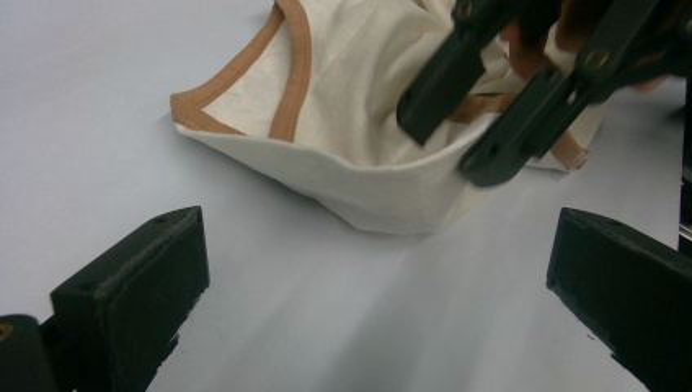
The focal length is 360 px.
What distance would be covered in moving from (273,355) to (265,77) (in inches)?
5.94

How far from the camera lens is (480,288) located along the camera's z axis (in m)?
0.153

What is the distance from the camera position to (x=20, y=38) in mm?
189

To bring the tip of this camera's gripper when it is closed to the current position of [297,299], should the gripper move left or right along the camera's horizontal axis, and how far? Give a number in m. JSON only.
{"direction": "left", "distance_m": 0.028}

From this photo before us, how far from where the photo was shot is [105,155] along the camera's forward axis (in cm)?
15.6

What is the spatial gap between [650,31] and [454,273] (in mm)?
105

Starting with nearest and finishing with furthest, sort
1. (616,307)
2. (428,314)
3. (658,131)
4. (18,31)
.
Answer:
1. (616,307)
2. (428,314)
3. (18,31)
4. (658,131)

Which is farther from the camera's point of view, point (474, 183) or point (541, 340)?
point (541, 340)

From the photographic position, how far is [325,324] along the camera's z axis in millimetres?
132

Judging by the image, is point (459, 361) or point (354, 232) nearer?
point (459, 361)

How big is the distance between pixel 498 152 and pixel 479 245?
0.072 m

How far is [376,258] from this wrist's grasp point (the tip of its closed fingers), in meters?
0.043

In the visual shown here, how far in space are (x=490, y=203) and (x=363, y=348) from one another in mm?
100

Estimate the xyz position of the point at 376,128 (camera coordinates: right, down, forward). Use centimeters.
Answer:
(1.5, -3.4, 17.6)

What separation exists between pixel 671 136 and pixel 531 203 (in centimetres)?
14.9

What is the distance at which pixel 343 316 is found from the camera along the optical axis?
0.444 ft

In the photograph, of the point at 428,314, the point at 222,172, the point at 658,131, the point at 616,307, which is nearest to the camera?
the point at 616,307

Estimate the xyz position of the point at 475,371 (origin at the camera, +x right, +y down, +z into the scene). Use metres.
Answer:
(0.049, 0.066, 0.132)

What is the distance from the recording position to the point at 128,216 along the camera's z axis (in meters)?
0.142

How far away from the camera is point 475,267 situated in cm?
15.8

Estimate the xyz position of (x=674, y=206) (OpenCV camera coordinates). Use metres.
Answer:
(0.191, 0.006, 0.204)

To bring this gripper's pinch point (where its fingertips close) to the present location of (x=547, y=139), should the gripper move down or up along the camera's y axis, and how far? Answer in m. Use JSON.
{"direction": "up", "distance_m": 0.025}

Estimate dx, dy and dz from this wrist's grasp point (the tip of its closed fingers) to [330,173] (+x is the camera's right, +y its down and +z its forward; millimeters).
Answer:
(-15, -15, 10)

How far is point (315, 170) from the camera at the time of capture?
0.126 m

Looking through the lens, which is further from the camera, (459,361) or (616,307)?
(459,361)

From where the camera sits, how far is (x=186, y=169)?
0.525ft

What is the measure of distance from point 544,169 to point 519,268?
0.242ft
